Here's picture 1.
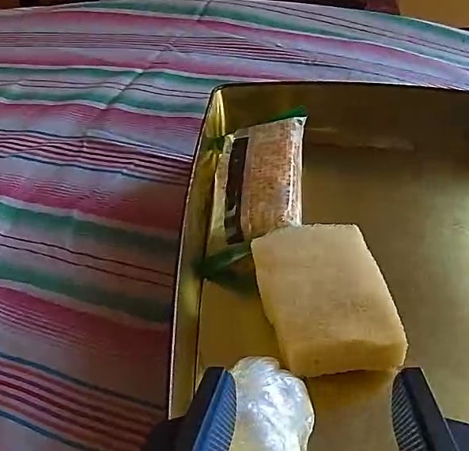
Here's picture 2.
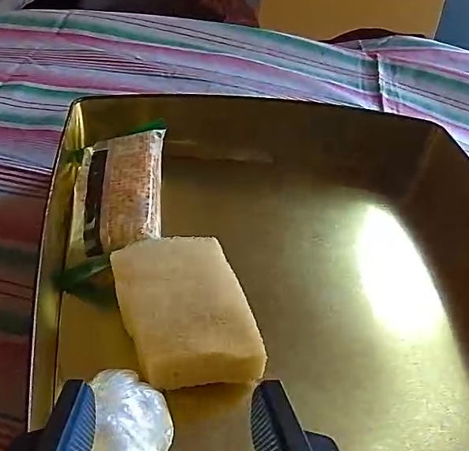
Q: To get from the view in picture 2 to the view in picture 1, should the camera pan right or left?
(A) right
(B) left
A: (B)
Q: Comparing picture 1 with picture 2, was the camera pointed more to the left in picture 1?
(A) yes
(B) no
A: (A)
